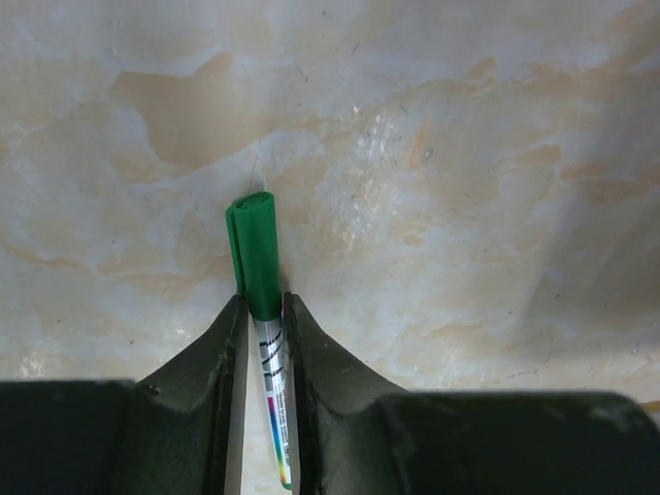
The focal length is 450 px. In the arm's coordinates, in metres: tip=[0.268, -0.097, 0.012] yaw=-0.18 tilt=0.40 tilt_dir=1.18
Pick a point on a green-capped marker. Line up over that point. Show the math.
Green-capped marker: pixel (254, 242)
Spot straight below the gripper: (265, 305)
Error right in the image ≈ -0.004 m
Error up in the image ≈ 0.027 m
Image right, in the arm's axes = (cos(yaw), sin(yaw)) = (cos(-0.18), sin(-0.18)) = (0.984, -0.179)
Image up, in the arm's axes = (-sin(yaw), cos(yaw)) = (0.179, 0.984)
Move = error right * image right + error up * image up = -0.004 * (0.984, -0.179) + 0.027 * (0.179, 0.984) = (0.001, 0.027) m
Goal = tip + move = (0.268, -0.097) + (0.001, 0.027) = (0.269, -0.070) m
Length of the move = sqrt(0.001^2 + 0.027^2) = 0.027 m
Lined up already (within 0.02 m)? 0.027 >= 0.02, so no
